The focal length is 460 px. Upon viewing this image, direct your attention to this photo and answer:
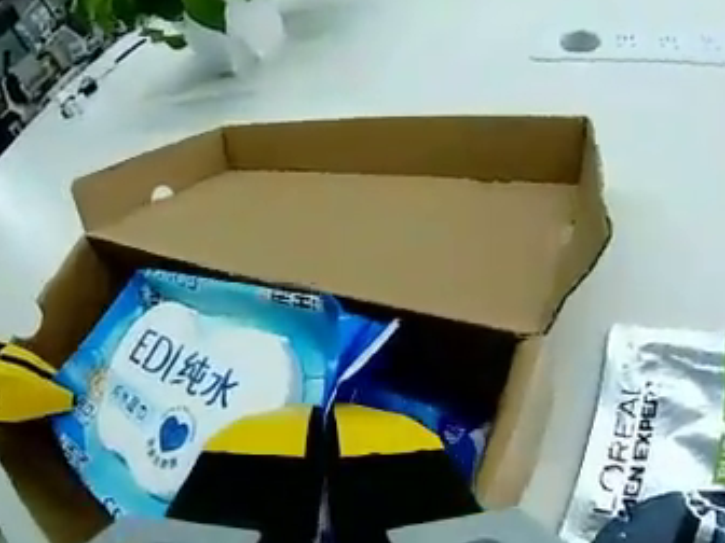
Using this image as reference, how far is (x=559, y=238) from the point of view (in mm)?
183

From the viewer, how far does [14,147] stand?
1.11 metres

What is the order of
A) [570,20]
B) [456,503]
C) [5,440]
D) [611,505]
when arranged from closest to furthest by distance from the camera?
[456,503], [611,505], [5,440], [570,20]

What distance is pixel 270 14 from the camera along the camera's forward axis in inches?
22.36

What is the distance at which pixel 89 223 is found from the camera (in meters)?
0.28

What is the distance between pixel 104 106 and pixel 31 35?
6.05 metres

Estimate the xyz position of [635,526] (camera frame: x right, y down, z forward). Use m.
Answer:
(0.116, 0.113, 0.145)

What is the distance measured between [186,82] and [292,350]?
67.1 cm

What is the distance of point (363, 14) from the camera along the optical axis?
21.89 inches

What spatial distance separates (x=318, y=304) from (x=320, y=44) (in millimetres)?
499

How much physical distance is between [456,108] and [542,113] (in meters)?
0.07

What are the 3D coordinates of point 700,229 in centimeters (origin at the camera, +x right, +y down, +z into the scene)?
(19.4, -1.5, 20.7)

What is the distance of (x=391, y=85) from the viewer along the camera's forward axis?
411 mm

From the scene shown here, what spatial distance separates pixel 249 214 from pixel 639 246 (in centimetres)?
23.1

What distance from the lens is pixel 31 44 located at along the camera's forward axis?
4.45 meters

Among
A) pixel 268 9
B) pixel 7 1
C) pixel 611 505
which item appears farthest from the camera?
pixel 7 1

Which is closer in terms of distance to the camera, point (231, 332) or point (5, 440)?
point (231, 332)

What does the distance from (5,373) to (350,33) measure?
54.0 centimetres

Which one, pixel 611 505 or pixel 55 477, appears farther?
pixel 55 477

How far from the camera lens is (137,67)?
0.92m

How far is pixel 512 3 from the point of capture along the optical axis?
0.43 metres

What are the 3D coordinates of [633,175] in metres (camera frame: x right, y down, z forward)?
(0.173, -0.054, 0.247)

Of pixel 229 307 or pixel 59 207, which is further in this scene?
pixel 59 207
